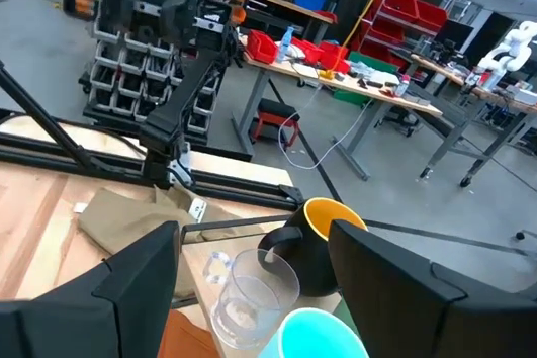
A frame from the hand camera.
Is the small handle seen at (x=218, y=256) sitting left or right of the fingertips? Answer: left
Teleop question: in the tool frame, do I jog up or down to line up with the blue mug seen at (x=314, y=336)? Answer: down
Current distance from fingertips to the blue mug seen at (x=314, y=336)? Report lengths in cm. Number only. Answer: 24.0
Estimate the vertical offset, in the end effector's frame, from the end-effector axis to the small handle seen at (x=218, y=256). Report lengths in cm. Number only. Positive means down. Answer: 19.8
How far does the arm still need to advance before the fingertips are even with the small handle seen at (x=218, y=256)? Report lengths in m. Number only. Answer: 0.277
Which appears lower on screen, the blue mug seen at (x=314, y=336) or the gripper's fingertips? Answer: the blue mug seen at (x=314, y=336)
